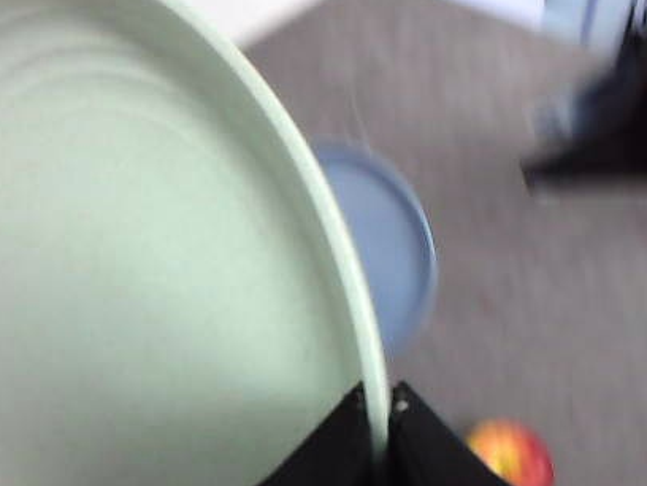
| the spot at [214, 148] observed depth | 16.0 centimeters. |
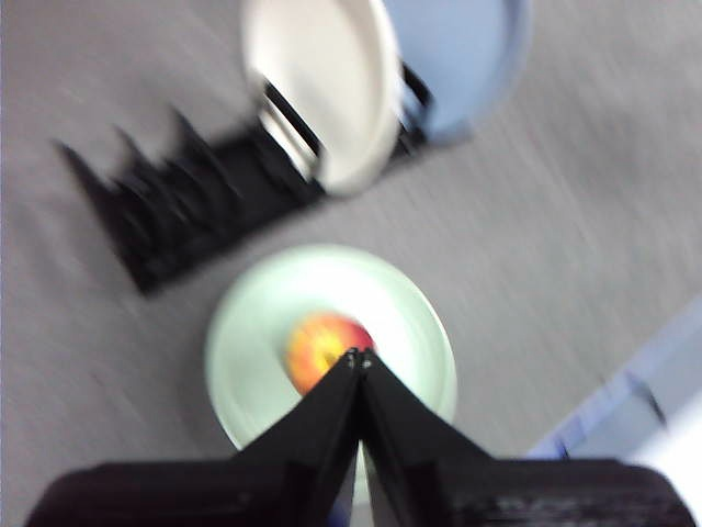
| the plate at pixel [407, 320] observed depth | 45.0 centimeters. |
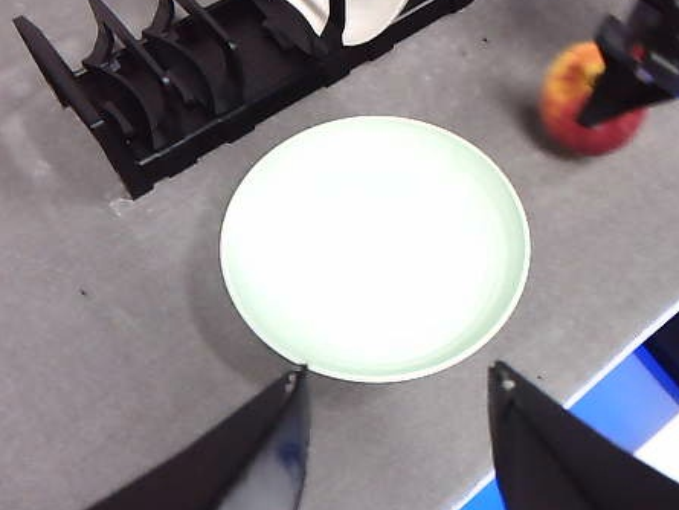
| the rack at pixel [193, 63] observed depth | 52.9 centimeters. |
